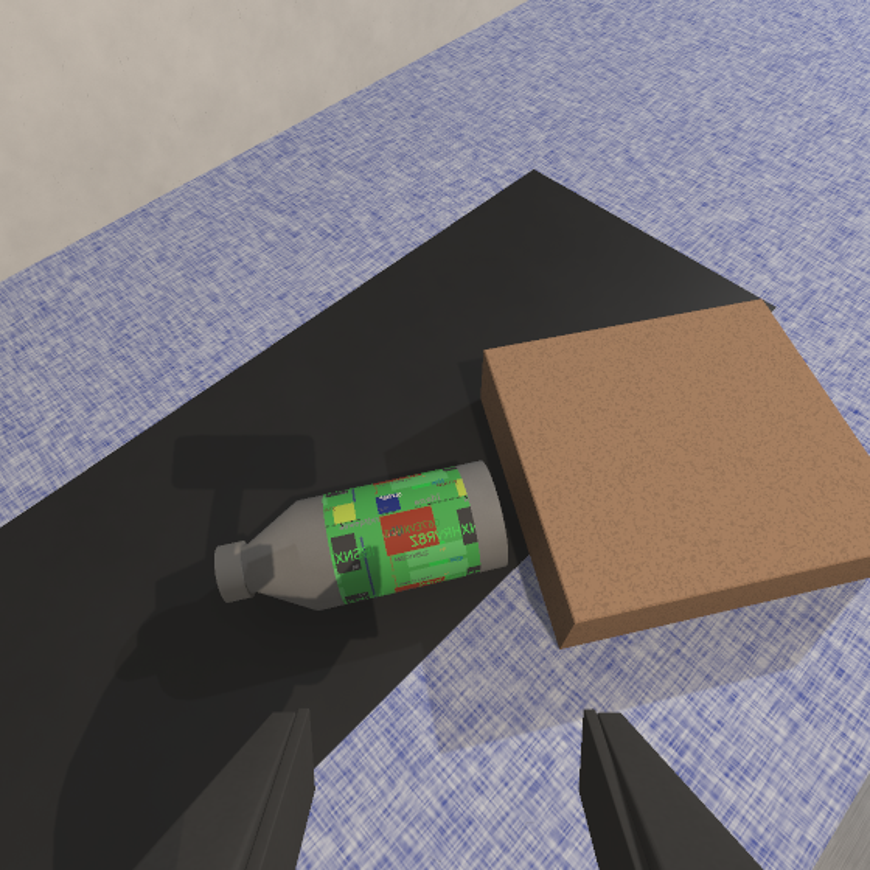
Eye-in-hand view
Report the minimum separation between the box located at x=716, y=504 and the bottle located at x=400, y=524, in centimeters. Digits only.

1.9

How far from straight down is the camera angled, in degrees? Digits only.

32

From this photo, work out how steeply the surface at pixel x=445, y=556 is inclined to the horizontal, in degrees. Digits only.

58

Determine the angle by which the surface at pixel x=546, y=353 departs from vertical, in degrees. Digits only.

90

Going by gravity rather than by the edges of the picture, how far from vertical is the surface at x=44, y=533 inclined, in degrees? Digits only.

90

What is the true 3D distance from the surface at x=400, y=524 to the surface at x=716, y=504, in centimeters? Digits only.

16.3

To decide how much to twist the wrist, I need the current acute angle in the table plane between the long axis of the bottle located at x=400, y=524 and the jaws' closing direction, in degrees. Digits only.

13

